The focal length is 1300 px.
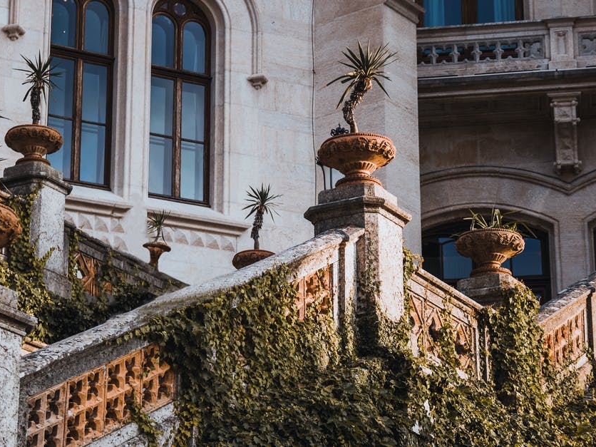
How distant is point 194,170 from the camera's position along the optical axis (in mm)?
17541

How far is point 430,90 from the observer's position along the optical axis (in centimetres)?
1854

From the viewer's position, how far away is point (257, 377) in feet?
28.7

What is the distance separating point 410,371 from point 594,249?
976 centimetres

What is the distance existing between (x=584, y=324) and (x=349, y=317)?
3708 mm

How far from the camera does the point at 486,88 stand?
18.3m

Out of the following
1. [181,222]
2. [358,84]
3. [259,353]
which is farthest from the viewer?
[181,222]

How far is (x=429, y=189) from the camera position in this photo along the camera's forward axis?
1921cm

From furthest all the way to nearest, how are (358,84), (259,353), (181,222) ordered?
(181,222)
(358,84)
(259,353)

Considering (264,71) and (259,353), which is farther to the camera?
(264,71)

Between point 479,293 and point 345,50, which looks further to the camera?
point 345,50

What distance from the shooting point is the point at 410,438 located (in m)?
9.24

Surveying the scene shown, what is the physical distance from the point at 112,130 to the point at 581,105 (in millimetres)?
6666

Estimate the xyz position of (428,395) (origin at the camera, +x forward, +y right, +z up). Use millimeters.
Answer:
(9588, 965, -1268)

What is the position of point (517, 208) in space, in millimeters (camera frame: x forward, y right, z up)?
(18948, 3203, 218)

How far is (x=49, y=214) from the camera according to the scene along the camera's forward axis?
11.9 meters

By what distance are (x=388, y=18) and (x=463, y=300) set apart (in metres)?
7.96

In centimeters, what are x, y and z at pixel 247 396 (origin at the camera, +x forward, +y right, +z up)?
(857, -33, -114)

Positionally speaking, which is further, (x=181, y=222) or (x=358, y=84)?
(x=181, y=222)

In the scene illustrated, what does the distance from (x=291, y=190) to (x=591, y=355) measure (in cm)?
603

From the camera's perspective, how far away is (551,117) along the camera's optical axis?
18.7 m

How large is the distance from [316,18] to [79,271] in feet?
24.3

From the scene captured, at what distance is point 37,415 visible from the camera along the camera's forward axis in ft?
23.7
